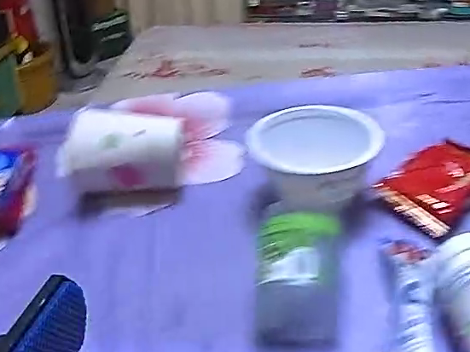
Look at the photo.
Which side of centre would the paper cup at (118, 152) appear on in a copy of this photo wrongly mirrored left-to-right once, right or left?
right
In photo terms, if a rope tied to the paper cup at (118, 152) is pulled rightwards, does the paper cup at (118, 152) move away from the centre or toward the centre?
toward the centre
